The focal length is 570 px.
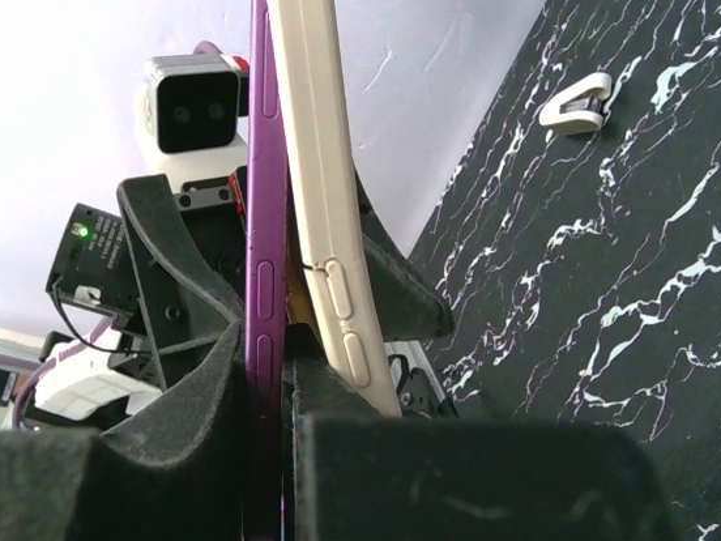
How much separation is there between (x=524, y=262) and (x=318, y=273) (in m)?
0.498

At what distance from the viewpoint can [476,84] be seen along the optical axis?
739mm

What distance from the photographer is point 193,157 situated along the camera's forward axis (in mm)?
278

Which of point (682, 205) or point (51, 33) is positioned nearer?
point (682, 205)

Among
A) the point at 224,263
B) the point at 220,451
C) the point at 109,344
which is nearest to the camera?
the point at 220,451

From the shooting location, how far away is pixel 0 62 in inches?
23.87

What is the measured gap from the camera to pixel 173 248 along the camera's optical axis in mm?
224

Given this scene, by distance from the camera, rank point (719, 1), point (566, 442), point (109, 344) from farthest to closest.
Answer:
point (719, 1) → point (109, 344) → point (566, 442)

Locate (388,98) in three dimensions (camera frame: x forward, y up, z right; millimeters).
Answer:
(723, 218, 33)

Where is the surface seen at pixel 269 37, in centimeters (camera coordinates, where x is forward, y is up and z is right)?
(11.1, 4.7, -1.8)

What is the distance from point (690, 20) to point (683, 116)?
0.290ft

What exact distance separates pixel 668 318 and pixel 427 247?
0.379m

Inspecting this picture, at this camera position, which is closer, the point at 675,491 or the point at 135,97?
the point at 675,491

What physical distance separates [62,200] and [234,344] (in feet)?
2.257

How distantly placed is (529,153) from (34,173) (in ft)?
1.943

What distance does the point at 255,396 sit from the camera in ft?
0.376

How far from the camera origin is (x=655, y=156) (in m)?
0.469

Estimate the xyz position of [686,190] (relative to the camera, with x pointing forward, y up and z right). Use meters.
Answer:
(0.434, 0.058, 0.234)

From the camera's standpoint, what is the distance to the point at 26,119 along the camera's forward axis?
64.1cm

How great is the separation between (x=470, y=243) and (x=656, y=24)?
27.6cm

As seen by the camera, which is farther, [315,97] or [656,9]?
[656,9]

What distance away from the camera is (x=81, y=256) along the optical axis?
298 mm

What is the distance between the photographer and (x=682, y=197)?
435 mm
